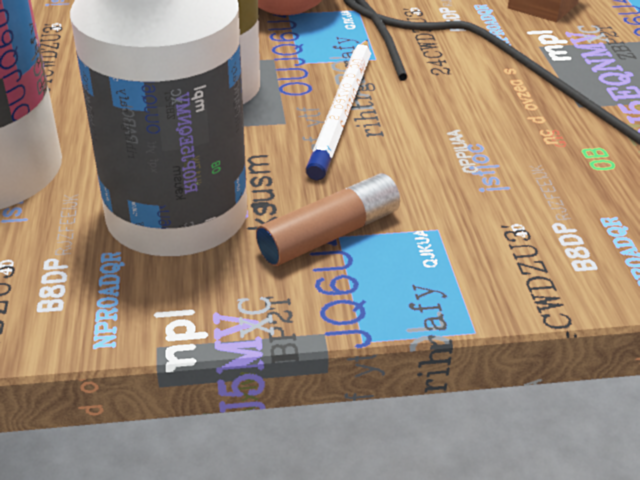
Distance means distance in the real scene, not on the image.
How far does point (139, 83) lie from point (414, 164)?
0.515 feet

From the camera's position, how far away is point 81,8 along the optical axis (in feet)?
1.092

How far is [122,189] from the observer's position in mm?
368

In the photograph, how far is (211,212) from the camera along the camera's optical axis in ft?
1.240

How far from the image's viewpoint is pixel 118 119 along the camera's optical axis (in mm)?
345

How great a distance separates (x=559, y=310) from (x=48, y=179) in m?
0.237

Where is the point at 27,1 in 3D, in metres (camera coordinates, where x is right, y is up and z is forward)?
(-0.123, 0.100, 0.382)

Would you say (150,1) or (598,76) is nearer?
(150,1)

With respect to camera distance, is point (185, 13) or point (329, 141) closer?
point (185, 13)

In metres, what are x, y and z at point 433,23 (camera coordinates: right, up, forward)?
(0.068, 0.131, 0.547)

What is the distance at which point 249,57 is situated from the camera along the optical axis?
0.469m

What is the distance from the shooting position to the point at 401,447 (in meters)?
1.375

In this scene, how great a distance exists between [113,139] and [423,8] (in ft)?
0.938

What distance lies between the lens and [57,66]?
51.0 centimetres

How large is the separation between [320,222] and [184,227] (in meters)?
0.057

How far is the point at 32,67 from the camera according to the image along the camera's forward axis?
0.392 m

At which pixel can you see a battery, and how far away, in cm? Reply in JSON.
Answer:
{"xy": [327, 219], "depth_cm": 38.1}

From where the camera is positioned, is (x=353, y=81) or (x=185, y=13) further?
(x=353, y=81)
